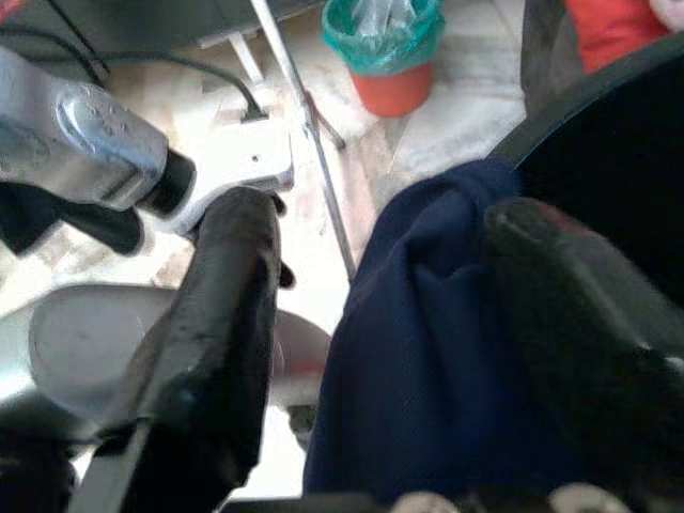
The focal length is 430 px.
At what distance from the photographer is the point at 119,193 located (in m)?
0.267

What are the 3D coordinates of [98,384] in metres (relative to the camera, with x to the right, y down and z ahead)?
(-0.131, 0.070, 0.231)

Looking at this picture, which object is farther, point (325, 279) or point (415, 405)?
point (325, 279)

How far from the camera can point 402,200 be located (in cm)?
12.7

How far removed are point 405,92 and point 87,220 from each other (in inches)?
33.28

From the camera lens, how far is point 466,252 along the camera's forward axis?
4.16 inches

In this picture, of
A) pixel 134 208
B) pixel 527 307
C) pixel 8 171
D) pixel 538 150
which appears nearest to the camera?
pixel 527 307

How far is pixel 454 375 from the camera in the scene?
3.46 inches

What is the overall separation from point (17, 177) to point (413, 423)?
0.824ft

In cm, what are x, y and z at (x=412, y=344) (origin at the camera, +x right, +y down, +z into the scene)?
(1.4, 1.9, 9.0)

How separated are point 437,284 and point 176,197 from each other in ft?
0.765

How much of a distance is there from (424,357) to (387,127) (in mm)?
995

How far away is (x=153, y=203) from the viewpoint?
0.928 feet

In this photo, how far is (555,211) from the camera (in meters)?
0.083

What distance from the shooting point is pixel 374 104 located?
1036 mm

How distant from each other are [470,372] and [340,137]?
3.268 feet

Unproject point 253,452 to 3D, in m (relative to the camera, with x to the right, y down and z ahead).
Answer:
(-0.013, 0.029, 0.064)

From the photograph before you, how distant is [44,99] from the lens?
0.718ft

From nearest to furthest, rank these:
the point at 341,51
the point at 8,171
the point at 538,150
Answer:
the point at 538,150 → the point at 8,171 → the point at 341,51

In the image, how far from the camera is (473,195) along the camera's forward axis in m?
0.110

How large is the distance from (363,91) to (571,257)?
3.383ft

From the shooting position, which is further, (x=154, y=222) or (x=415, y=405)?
(x=154, y=222)

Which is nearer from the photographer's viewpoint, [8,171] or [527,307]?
[527,307]
